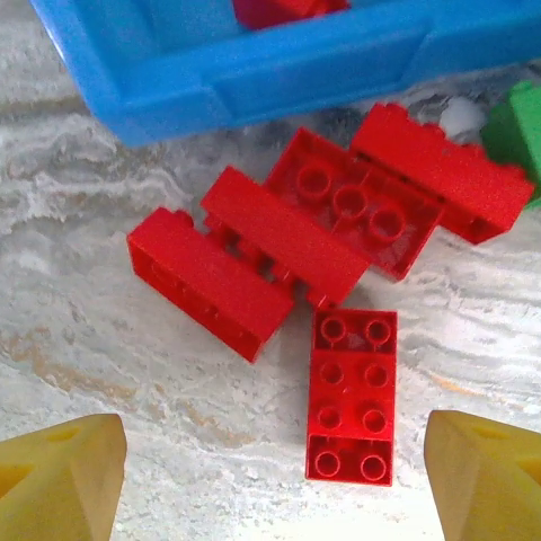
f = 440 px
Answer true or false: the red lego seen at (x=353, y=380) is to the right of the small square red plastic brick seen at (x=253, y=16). true
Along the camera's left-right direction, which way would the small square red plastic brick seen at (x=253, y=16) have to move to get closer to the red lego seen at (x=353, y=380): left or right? right
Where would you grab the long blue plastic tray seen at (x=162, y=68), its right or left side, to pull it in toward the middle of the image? right
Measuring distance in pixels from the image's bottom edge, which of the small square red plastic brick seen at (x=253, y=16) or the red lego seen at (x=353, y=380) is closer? the red lego
